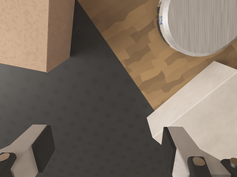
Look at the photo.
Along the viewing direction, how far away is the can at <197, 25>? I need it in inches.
6.0 inches
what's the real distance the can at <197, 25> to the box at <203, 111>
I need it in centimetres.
9.3 centimetres
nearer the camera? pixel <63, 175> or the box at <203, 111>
the box at <203, 111>
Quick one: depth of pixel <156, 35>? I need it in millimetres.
188 millimetres
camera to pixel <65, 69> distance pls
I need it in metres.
0.205 metres
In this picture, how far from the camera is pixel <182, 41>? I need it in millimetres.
157 millimetres
